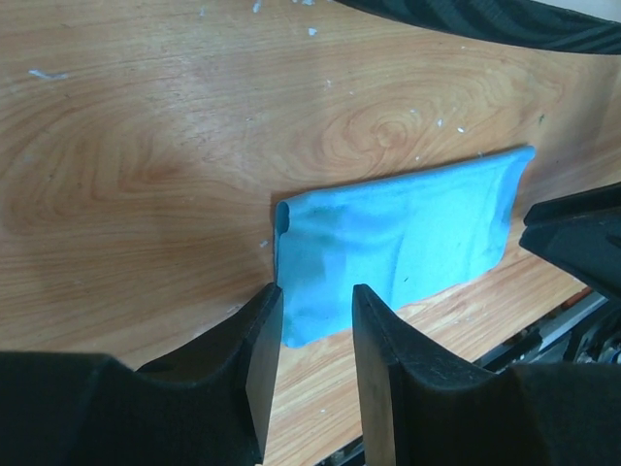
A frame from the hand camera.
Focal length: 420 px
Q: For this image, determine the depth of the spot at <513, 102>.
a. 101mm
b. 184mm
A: b. 184mm
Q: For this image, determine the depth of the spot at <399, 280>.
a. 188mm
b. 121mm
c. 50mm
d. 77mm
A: a. 188mm
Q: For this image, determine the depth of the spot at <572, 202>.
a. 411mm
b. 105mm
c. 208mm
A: c. 208mm
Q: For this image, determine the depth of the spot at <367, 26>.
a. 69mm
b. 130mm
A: b. 130mm
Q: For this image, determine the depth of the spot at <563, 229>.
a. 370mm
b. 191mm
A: b. 191mm
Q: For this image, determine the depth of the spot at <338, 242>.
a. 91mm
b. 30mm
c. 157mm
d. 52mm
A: c. 157mm
